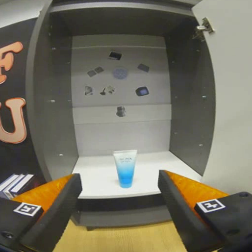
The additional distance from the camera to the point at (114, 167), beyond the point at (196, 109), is 8.7 cm.
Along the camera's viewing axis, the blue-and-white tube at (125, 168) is 36.6 cm out.
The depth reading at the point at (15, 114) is 66.7 cm.
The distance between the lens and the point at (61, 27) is 36.5 cm.
